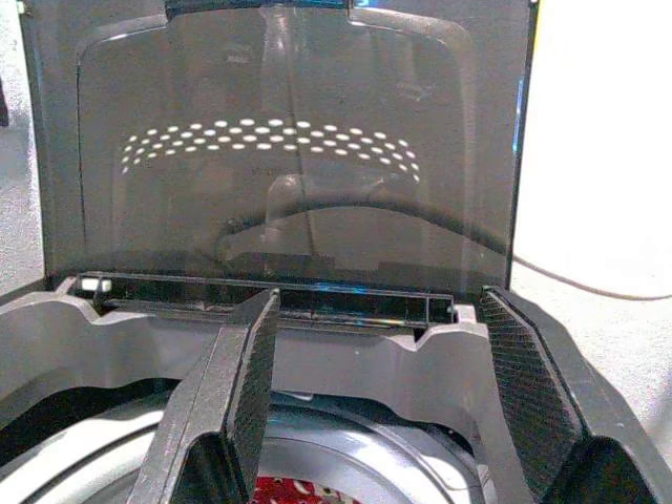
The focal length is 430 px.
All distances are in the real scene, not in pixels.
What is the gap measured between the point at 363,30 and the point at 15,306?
0.37 m

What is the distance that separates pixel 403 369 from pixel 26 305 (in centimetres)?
33.0

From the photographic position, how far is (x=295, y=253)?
1.265 ft

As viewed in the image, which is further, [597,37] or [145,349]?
[597,37]

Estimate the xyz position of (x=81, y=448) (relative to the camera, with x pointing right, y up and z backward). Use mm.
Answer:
(-239, -193, -392)

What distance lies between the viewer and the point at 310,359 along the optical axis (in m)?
0.38

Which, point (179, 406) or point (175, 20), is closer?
point (179, 406)

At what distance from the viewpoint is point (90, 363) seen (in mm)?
385

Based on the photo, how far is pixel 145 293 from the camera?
15.67 inches

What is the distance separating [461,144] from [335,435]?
1.047 ft

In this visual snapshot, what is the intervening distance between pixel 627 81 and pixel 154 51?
479mm

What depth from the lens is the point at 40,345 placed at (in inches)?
14.45

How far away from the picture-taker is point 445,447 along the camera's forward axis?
0.39m

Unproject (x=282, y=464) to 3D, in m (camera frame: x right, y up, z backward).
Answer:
(-0.060, -0.249, -0.471)

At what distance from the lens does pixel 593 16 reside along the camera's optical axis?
43.8 cm

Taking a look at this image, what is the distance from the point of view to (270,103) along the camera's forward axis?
1.172 ft

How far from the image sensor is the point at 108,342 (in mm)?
383

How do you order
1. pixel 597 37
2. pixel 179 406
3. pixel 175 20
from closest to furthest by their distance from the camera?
pixel 179 406, pixel 175 20, pixel 597 37

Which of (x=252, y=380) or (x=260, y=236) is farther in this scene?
(x=260, y=236)

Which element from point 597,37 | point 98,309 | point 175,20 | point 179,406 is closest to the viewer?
point 179,406

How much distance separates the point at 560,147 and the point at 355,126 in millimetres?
253

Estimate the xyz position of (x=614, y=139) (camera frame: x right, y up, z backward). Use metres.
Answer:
(0.303, 0.113, -0.457)

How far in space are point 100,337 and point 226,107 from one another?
0.772ft
